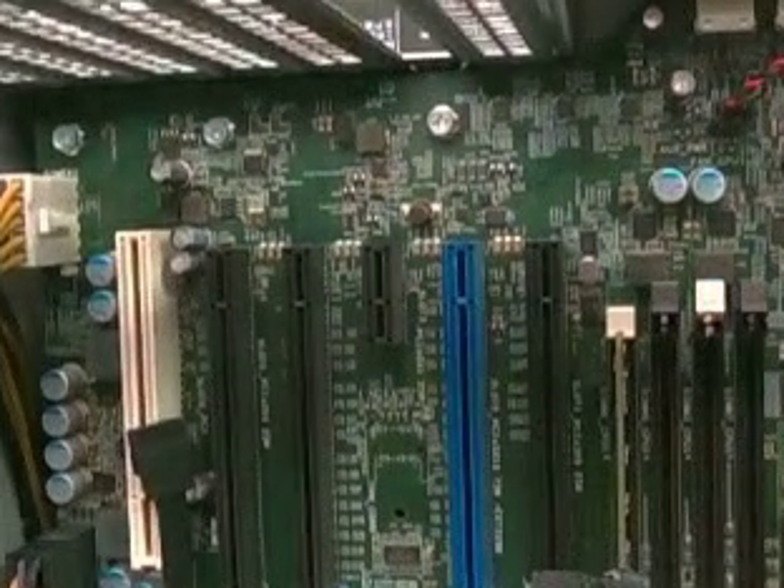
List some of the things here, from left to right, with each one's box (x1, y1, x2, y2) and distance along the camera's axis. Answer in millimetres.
- white PCI slot: [116, 231, 181, 568]; 247 mm
- black memory slot: [525, 241, 575, 568]; 240 mm

